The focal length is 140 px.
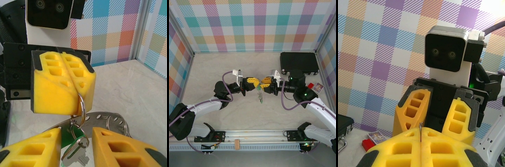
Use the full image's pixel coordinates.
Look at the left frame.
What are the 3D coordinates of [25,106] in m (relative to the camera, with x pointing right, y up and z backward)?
(-0.236, -0.093, -0.541)

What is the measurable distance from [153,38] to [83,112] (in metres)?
0.803

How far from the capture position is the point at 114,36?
0.793 metres

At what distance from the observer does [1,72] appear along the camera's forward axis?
0.777ft

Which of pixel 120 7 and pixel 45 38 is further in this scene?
pixel 120 7

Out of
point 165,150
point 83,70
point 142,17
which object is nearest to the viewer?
point 83,70

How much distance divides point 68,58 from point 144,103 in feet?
1.654

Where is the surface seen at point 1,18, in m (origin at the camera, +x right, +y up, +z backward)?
(-0.109, 0.086, -0.174)

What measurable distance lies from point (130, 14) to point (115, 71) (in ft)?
1.041

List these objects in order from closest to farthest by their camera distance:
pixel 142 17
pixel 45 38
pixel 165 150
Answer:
pixel 45 38 → pixel 165 150 → pixel 142 17

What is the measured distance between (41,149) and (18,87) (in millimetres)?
97

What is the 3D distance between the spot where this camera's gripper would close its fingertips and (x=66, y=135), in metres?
0.009

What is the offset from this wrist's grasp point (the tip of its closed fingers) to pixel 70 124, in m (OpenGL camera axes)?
(-0.004, 0.007, -0.004)

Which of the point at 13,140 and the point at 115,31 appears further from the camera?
the point at 115,31

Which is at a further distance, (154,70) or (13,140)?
(154,70)

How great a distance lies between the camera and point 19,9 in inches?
7.17

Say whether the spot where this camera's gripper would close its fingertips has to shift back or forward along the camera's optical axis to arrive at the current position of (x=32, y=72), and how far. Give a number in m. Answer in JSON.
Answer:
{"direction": "forward", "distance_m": 0.018}

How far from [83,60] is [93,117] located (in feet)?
0.174

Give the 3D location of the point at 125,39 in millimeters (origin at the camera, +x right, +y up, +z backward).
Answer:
(250, 264, -830)

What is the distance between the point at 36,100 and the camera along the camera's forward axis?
9.5cm

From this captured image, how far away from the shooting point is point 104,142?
70 millimetres

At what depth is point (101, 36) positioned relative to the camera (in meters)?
0.766

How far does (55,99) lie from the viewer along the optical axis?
0.293ft

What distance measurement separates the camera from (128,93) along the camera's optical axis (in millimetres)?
602

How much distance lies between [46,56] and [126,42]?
814 millimetres

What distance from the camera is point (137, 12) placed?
75.7cm

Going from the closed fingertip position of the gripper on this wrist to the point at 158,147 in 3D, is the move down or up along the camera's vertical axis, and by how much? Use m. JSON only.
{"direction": "down", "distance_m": 0.151}
